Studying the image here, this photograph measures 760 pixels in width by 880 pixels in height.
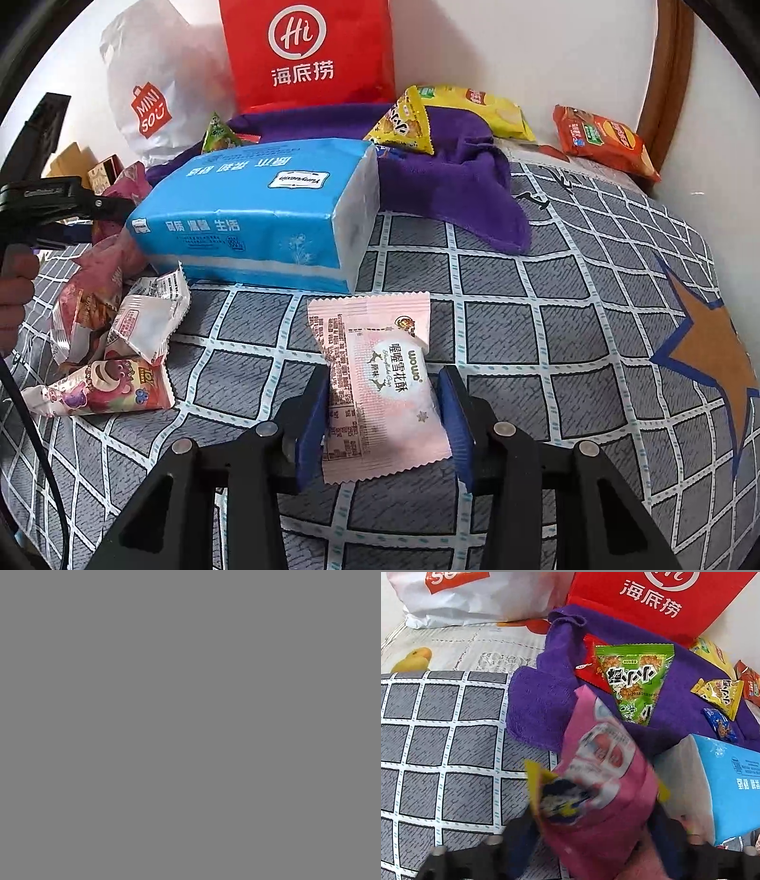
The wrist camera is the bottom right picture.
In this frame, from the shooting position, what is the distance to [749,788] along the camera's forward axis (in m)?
0.114

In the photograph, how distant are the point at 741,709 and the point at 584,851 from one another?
355mm

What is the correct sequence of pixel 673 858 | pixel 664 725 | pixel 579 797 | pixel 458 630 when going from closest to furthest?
pixel 673 858 < pixel 579 797 < pixel 664 725 < pixel 458 630

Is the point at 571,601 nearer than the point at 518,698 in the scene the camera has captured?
No

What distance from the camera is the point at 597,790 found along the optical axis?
0.085 meters

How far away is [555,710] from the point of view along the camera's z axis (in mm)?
133

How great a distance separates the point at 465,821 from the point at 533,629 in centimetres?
24.1

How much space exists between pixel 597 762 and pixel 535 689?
0.234 ft

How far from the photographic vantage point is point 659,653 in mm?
150

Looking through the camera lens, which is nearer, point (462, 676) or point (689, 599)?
point (462, 676)

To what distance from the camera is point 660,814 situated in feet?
0.279

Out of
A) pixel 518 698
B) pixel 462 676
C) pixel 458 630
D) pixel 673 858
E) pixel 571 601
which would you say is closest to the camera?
pixel 673 858

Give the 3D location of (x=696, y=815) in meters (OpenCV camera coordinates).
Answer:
(0.086, 0.060, 0.108)

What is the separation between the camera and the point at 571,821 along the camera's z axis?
9.1cm

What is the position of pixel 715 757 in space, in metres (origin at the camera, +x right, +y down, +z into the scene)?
(0.107, 0.021, 0.120)

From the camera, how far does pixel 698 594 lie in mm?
205

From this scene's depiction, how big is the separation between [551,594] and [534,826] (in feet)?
0.985

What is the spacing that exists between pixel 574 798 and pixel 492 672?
0.517 ft

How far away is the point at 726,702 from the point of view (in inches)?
9.58

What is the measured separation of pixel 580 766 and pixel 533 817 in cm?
3.4

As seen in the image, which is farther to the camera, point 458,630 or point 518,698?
point 458,630

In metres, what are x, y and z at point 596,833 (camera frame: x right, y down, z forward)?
(0.012, 0.055, 0.091)

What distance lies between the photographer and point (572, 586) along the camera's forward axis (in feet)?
0.770
